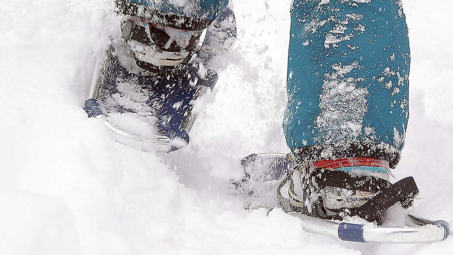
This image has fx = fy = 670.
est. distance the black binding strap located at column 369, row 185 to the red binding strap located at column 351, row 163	4 cm
